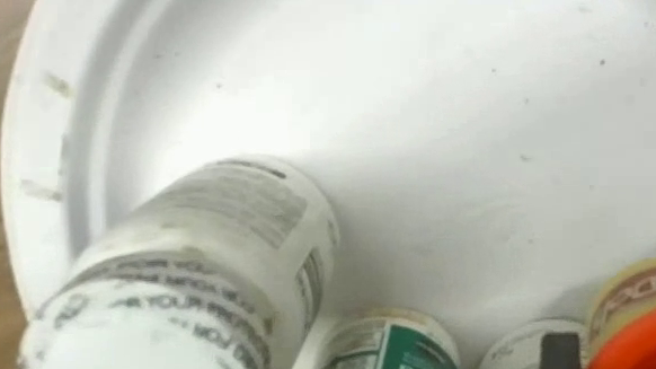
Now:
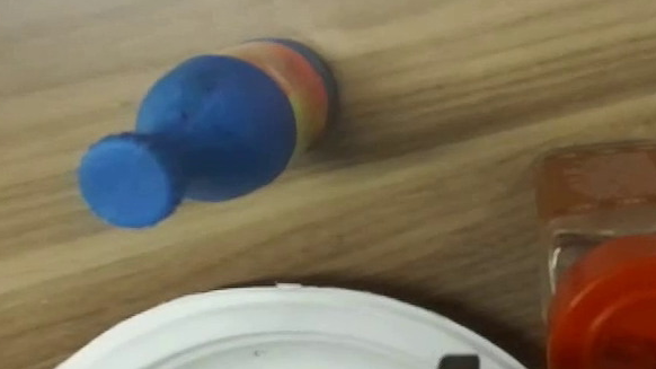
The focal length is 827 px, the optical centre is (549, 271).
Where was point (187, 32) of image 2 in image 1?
out of view
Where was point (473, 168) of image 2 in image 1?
out of view
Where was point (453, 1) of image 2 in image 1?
out of view
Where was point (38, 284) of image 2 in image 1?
out of view
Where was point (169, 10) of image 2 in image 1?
out of view
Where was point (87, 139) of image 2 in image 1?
out of view
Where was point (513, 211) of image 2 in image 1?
out of view
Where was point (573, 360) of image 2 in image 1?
moved
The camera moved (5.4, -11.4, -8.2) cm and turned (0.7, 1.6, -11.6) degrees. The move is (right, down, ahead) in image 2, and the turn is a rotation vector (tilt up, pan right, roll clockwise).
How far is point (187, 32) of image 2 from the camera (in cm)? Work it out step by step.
In image 1: out of view, so can't triangulate
Depth: about 24.3 cm
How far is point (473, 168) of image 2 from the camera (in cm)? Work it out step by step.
In image 1: out of view, so can't triangulate
Depth: about 26.1 cm
